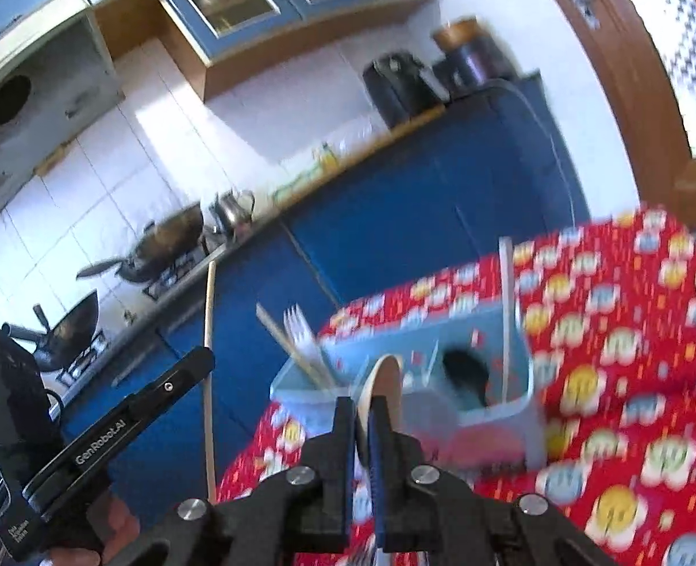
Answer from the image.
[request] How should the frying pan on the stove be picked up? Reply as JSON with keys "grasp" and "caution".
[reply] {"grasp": "hold it firmly by its long handle and keep it level", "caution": "it may be hot, so avoid touching the metal body"}
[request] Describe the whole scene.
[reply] A tilted view of a kitchen shows a light blue utensil box on a table with a red, flower-patterned cloth, with black gripper jaws in front of it. Behind are blue cabinets and a counter holding pans on a stove, a metal pot and a black appliance. A hand and a black device labelled GenRobot.AI are at the lower left.
[request] Tell me how far it is between the spot at pixel (298, 327) and the chopstick at pixel (209, 390). Roughly is fine.
[reply] 104mm
[request] From this vantage point, how far off is the chopstick at pixel (209, 390)? Roughly is fine.
[reply] 213mm
[request] Point (66, 217) to point (488, 87), how far? Roughly is fine.
[reply] 1599mm
[request] Measure how far point (467, 257) and the light blue utensil box at pixel (523, 424) are from each other. Roughly is fine.
[reply] 922mm
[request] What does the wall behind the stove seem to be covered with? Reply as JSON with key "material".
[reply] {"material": "glossy ceramic tile"}
